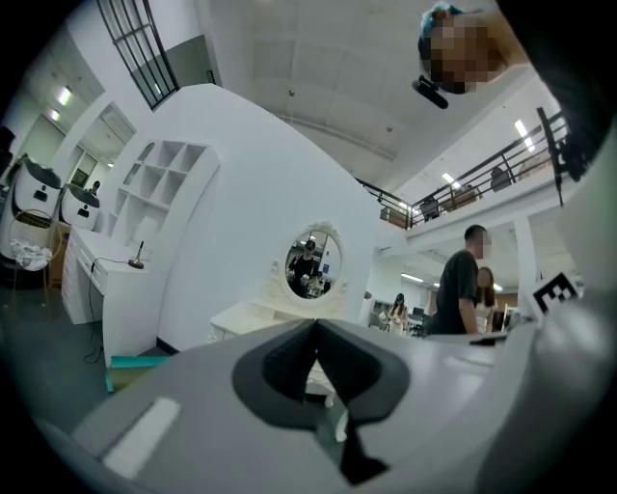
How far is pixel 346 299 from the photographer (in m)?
1.14

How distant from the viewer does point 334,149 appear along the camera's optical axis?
4.91 metres

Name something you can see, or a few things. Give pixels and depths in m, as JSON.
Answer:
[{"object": "table", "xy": [253, 317], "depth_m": 0.832}]

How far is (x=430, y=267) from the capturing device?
397.4cm

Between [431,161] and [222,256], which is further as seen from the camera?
[431,161]

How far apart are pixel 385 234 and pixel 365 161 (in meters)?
3.63

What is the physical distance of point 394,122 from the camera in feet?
10.78

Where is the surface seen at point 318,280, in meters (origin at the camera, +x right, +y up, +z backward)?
(0.062, -0.278, -1.155)

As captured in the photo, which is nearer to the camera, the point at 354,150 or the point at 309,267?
the point at 309,267

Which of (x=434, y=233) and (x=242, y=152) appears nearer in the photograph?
(x=242, y=152)

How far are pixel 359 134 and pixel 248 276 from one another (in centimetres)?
555.4

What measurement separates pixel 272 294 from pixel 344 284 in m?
0.58

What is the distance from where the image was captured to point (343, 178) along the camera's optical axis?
1373mm

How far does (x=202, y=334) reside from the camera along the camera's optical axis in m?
0.91

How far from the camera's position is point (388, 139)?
12.820 ft

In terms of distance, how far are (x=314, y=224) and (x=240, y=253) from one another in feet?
2.09

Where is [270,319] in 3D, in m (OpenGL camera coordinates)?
(-0.273, -0.498, -0.898)

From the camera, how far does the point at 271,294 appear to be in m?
1.04
